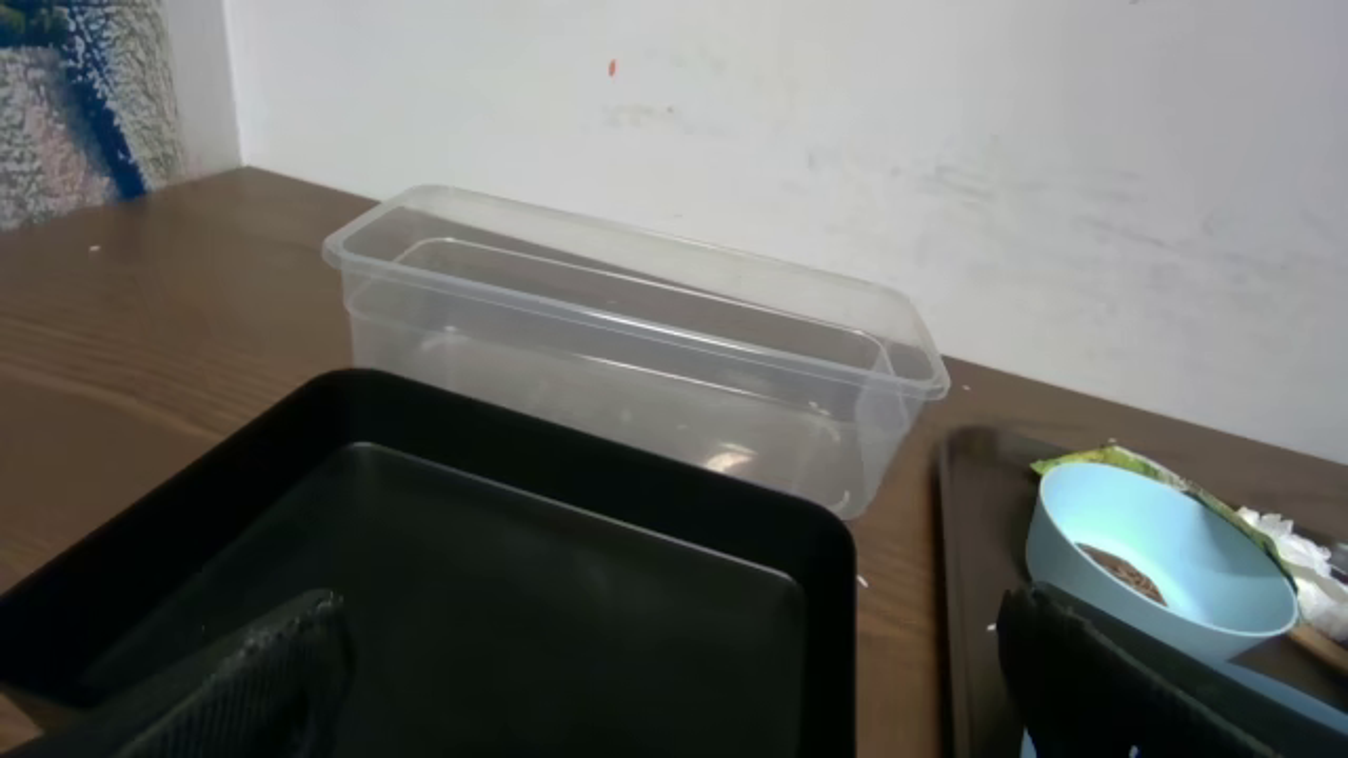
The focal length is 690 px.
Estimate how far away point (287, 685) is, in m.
0.080
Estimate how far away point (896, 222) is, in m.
0.569
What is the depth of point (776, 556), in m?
0.337
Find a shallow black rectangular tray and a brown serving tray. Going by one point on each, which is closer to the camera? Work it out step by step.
Shallow black rectangular tray: pixel (601, 592), depth ~ 30.9 cm
Brown serving tray: pixel (984, 476), depth ~ 45.2 cm
Depths: 30.9 < 45.2
Closer to the camera: shallow black rectangular tray
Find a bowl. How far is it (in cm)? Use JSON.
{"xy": [1111, 512], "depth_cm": 39.5}
